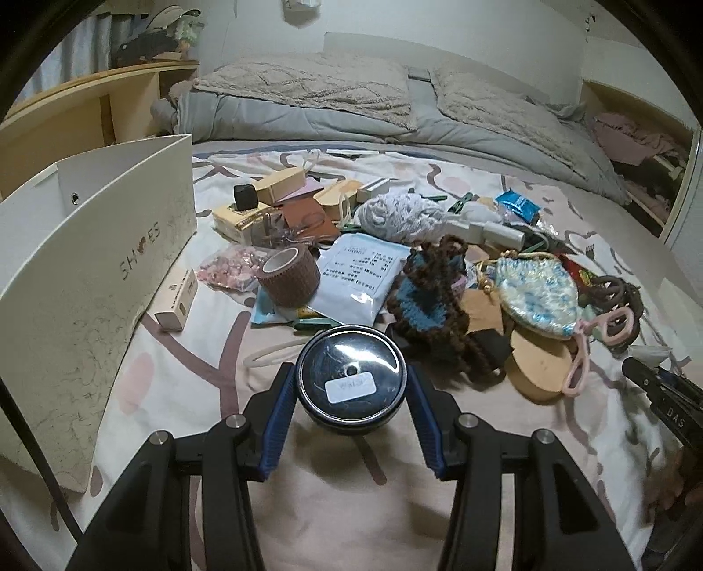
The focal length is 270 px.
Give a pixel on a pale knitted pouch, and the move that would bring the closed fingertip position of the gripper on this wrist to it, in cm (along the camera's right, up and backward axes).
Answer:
(540, 294), offset (17.0, 4.1, -6.6)

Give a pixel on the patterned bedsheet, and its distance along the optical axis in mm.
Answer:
[184, 377], 145 mm

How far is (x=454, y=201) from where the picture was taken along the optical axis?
1.212ft

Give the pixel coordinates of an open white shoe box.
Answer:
(88, 245)

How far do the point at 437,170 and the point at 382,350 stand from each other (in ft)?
1.405

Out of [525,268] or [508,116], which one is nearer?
[525,268]

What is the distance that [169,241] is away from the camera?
20.8 cm

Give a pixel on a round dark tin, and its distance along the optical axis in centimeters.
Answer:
[351, 364], 10.9 centimeters

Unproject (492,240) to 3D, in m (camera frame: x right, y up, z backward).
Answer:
(0.149, 0.063, -0.250)

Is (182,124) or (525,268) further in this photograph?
(182,124)

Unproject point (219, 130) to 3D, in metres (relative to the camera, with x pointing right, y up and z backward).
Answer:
(-0.361, 0.475, -0.575)

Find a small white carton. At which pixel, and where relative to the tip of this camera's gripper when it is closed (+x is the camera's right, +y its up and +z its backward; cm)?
(177, 301), offset (-12.3, 3.5, -3.6)

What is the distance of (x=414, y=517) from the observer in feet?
0.330

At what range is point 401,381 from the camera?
4.08 inches

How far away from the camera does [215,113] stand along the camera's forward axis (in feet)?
1.762

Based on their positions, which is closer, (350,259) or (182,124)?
(350,259)

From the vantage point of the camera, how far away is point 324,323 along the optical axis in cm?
17.9

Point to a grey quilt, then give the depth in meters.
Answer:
(307, 113), 0.604 meters

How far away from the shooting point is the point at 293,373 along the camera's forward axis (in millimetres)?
109

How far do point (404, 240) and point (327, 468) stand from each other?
7.66 inches

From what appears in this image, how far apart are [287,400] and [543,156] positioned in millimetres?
1068

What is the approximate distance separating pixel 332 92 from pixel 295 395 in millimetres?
811

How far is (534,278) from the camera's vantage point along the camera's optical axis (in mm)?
215
